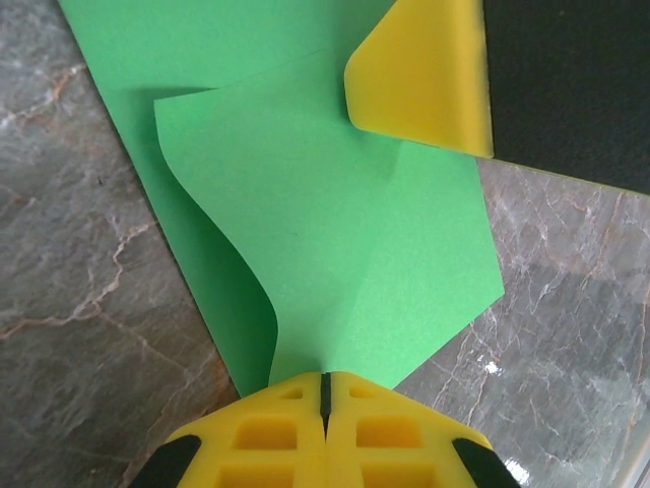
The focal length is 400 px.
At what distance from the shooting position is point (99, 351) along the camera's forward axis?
0.07 metres

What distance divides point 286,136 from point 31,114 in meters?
0.05

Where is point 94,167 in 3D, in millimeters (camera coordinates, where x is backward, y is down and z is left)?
(-70, -14, 39)

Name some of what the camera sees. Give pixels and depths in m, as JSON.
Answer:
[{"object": "sheet", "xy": [335, 214], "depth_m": 0.097}]

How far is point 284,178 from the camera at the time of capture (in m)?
0.09

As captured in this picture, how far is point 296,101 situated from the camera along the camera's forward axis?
0.09 m

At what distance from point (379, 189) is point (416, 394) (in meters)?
0.06

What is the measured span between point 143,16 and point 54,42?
1.6 centimetres

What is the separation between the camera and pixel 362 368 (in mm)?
106

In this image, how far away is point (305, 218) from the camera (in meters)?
0.09

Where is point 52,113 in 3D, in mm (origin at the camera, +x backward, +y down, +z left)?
(-66, -22, 44)

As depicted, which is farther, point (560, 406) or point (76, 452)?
point (560, 406)

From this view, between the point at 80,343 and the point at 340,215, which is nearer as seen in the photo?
the point at 80,343

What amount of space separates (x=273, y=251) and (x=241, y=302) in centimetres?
1.3

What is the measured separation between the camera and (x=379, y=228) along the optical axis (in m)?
0.10

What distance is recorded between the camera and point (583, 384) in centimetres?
17.6

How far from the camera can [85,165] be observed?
6.9cm

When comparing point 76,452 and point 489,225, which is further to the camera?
point 489,225
